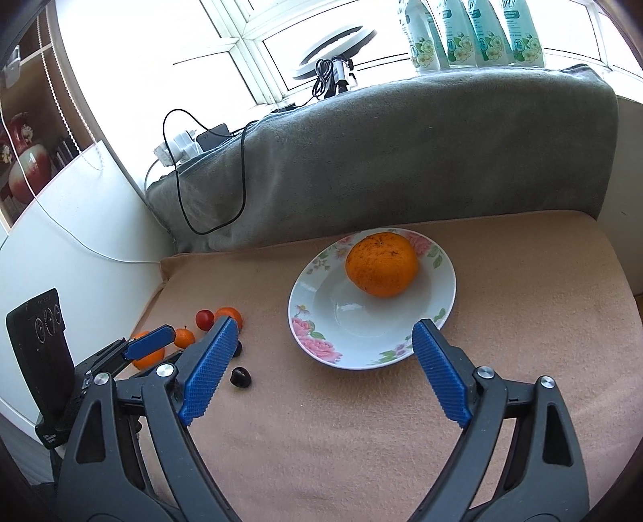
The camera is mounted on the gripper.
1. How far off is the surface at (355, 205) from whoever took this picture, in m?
Maybe 0.297 m.
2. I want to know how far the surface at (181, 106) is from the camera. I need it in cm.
The surface at (181, 106) sits about 53.2 cm away.
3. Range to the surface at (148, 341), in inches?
Its depth is about 7.1 in.
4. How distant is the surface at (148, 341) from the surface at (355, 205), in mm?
The distance is about 274 mm.
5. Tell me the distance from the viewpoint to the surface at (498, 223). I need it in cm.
Looks like 24.8 cm.
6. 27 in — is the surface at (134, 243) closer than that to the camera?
yes
